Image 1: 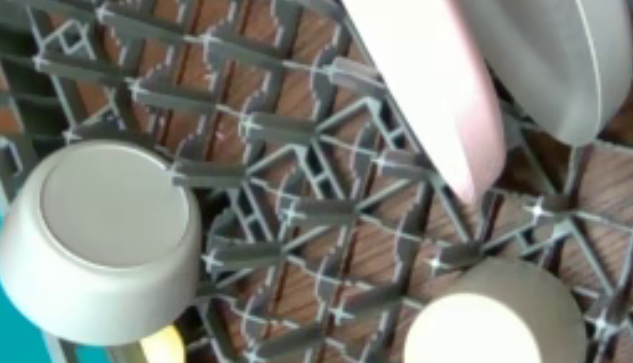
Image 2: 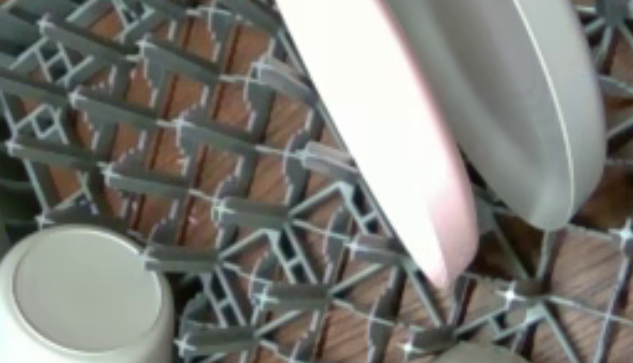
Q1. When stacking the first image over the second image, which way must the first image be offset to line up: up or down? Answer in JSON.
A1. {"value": "down"}

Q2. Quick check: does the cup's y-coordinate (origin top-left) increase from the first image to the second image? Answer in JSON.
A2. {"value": "yes"}

